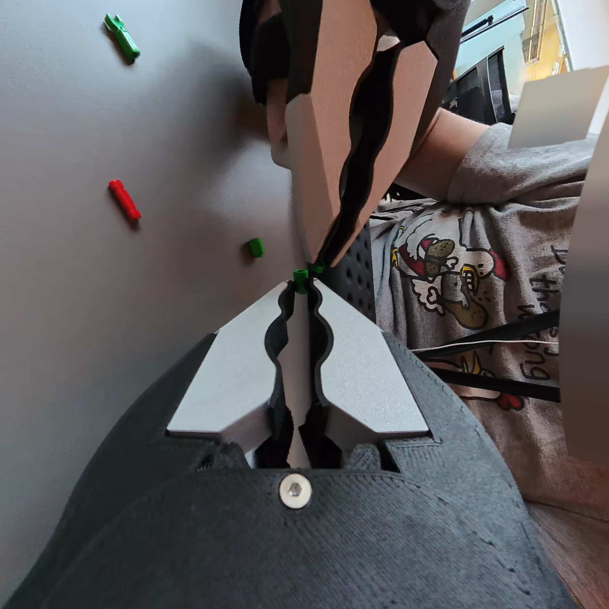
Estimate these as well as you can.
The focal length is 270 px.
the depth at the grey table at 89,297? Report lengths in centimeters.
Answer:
Depth: 9.6 centimeters.
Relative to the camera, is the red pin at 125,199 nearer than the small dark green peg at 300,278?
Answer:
Yes.
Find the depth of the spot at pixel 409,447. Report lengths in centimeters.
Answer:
Depth: 6.1 centimeters.
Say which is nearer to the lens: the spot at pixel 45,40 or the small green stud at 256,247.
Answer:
It's the spot at pixel 45,40.
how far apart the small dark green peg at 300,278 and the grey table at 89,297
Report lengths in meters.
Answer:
I'd say 0.088 meters.
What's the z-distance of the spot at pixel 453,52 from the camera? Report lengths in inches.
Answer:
I'd estimate 4.9 inches.
